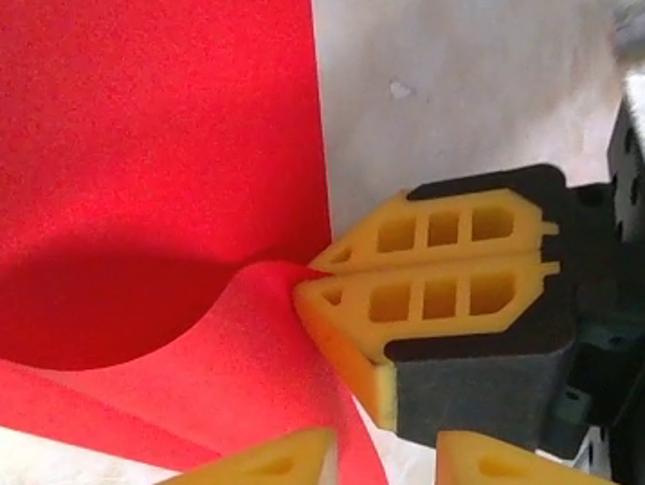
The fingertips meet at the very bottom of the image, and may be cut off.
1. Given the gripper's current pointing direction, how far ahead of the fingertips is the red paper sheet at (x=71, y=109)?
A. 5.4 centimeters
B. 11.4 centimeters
A. 5.4 centimeters
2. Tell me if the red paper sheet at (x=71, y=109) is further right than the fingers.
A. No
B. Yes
A. No
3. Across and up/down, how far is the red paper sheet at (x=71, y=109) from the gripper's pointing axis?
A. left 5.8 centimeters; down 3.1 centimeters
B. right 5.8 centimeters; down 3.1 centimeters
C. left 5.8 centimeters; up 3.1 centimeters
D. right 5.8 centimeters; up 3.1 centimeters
C. left 5.8 centimeters; up 3.1 centimeters
